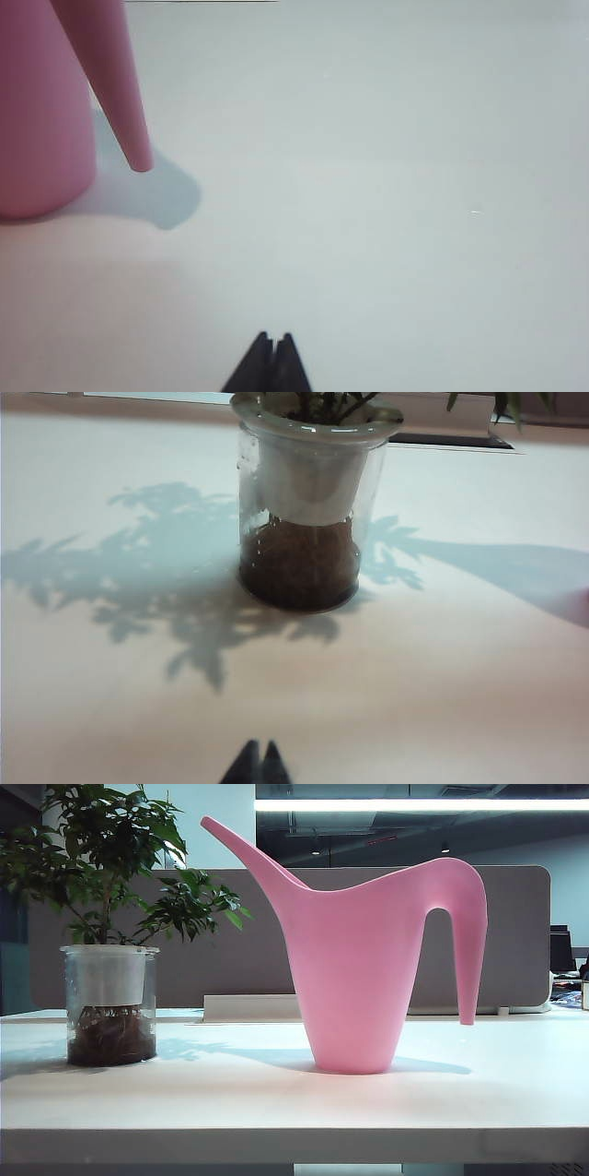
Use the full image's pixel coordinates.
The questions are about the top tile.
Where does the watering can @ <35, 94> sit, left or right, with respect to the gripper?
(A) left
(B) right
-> A
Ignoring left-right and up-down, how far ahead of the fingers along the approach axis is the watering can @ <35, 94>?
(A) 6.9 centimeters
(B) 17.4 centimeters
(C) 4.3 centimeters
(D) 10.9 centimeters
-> B
